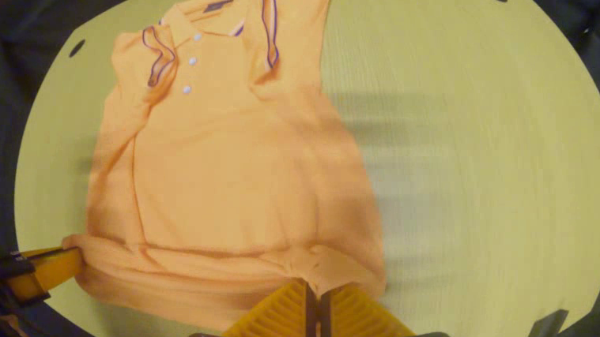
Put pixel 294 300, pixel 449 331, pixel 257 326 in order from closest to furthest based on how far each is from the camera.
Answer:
pixel 257 326
pixel 294 300
pixel 449 331

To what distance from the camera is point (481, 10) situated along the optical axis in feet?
0.761

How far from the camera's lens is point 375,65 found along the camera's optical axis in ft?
0.744

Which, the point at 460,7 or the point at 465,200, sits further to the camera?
the point at 460,7

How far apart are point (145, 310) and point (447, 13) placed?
551 mm

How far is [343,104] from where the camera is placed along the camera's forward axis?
21.9cm

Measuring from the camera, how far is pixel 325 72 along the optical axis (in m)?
0.232

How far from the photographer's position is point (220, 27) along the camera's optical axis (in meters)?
0.268

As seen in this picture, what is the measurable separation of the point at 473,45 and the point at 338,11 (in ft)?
0.574

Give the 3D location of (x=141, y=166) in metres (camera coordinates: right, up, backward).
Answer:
(-0.164, 0.002, -0.225)

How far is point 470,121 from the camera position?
0.643 feet

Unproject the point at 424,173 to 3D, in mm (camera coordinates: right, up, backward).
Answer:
(103, -5, -193)

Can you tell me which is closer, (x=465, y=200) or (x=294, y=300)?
(x=294, y=300)

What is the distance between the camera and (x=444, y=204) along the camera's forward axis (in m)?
0.183

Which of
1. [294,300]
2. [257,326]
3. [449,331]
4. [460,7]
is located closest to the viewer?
[257,326]

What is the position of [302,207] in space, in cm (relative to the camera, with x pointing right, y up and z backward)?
(0.2, -3.4, -19.5)

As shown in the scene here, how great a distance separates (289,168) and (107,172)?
0.210 meters

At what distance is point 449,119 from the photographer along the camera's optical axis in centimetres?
20.0

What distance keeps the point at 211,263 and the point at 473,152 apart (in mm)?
252

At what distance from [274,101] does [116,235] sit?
0.747 ft

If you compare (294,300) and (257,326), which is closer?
(257,326)

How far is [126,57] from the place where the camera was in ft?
0.894

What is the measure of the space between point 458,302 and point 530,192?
0.454 ft
